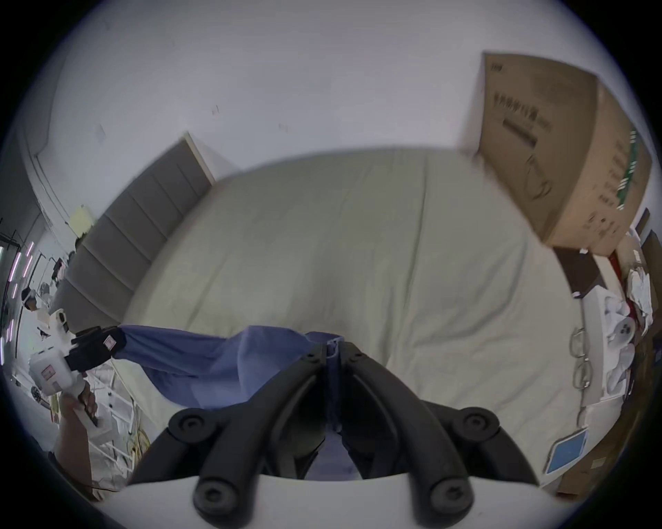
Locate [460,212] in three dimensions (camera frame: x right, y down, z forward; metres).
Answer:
(0.312, -0.126, 0.395)

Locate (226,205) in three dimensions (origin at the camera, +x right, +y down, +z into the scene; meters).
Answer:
(-0.449, -0.257, 0.742)

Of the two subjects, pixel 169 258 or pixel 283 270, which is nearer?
pixel 283 270

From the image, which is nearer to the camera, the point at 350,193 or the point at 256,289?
the point at 256,289

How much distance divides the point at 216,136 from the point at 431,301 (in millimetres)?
1214

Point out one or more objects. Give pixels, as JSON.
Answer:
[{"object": "shirt", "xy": [215, 361]}]

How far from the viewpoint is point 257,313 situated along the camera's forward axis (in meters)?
0.370

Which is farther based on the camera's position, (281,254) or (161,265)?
(161,265)

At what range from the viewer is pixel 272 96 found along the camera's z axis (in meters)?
0.627

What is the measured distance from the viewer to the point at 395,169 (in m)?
0.570

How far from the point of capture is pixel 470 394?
195 millimetres

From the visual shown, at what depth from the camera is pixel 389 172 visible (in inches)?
22.26

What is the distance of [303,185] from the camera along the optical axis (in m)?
0.636

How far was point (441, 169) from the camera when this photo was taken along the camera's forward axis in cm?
52.0

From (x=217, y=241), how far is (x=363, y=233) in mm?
471

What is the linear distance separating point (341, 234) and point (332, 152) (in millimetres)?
556

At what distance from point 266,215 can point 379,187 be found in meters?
0.351

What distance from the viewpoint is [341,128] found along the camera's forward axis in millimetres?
723
